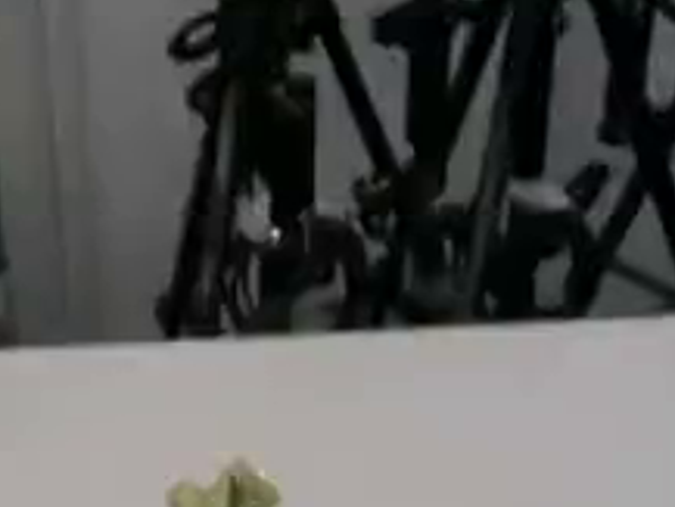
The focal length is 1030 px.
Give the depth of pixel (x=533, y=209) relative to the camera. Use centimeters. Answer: 111.7 centimeters
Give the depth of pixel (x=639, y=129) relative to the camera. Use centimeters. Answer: 116.2 centimeters
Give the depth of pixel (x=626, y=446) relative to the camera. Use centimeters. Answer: 37.6 centimeters
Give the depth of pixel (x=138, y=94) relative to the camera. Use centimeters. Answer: 138.6 centimeters
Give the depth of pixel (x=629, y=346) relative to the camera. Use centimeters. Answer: 44.8 centimeters
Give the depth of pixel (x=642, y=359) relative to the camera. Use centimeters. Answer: 43.9 centimeters
